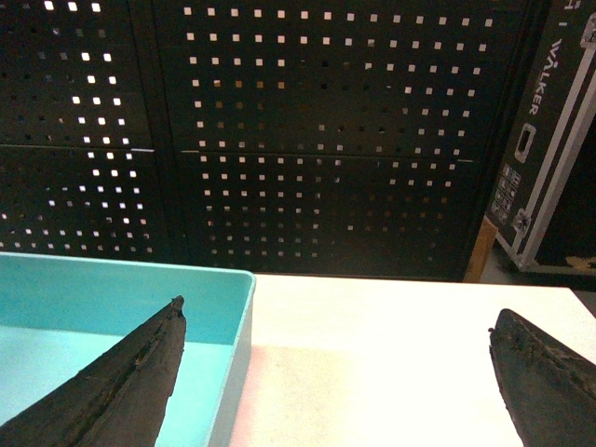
the camera and the black flight case at 554,140 more than 3000 millimetres apart? True or false? False.
depth from camera for the spot at 307,312 Looks like 483 millimetres.
Where along the depth axis is the spot at 452,35, counting from the camera? The spot at 452,35 sits about 616 millimetres away.
Order the spot at 423,149 and the spot at 565,146 by distance to the camera: which is closest? The spot at 423,149 sits closer.
Quick one: depth of the spot at 109,120? Depth: 692 millimetres.
the depth at the spot at 528,338? Around 86 millimetres.
Looking at this photo, what's the depth of the spot at 533,256? 1423 millimetres.
What is the distance between the black flight case at 554,140 and the spot at 109,120, measured point to point? Just about 1344 millimetres.
